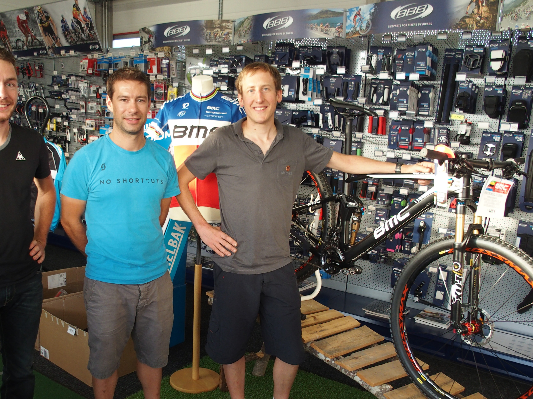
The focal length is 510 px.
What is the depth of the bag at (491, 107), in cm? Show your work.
Edges: (493, 95), (493, 118)
Physical size ≈ 15.1 cm
Apparent size = 118 − 95 = 23 px
Depth = focal length × physical size ÷ apparent size = 510 × 15.1 ÷ 23 = 334.8 cm
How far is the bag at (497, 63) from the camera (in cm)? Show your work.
Edges: (498, 49), (498, 74)
Physical size ≈ 16.1 cm
Apparent size = 74 − 49 = 25 px
Depth = focal length × physical size ÷ apparent size = 510 × 16.1 ÷ 25 = 328.4 cm
